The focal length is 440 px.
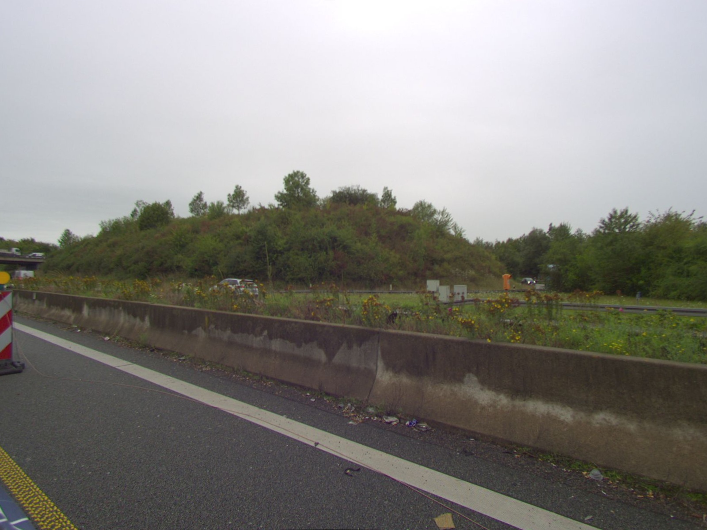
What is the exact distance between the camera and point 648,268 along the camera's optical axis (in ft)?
120

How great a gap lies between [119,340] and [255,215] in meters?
65.9

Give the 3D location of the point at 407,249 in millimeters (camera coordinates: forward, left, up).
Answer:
(65183, -7900, 2187)

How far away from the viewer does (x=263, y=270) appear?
5728 centimetres

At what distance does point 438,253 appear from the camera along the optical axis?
214ft

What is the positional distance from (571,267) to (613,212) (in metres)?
8.13

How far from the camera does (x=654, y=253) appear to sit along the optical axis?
37.3m

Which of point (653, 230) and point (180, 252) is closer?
point (653, 230)

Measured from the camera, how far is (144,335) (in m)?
8.52

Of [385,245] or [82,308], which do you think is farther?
[385,245]

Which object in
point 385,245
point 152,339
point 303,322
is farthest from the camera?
point 385,245

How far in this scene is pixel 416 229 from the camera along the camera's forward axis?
235 ft

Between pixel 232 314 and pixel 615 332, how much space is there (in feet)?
16.3

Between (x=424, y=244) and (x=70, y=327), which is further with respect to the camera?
(x=424, y=244)

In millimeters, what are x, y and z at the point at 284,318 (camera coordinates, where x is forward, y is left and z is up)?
(7146, 1138, -840)

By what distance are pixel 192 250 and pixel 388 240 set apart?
29822mm

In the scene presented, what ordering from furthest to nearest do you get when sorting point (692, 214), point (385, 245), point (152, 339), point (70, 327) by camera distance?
point (385, 245), point (692, 214), point (70, 327), point (152, 339)

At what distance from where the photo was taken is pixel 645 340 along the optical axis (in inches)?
144

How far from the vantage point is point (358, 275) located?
58.1 meters

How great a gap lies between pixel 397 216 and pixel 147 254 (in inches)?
1646

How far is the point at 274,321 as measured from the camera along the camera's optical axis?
6.02m

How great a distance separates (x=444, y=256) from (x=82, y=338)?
6002 cm

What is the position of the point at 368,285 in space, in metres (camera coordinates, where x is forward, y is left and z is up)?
(57.50, -1.90, -2.59)
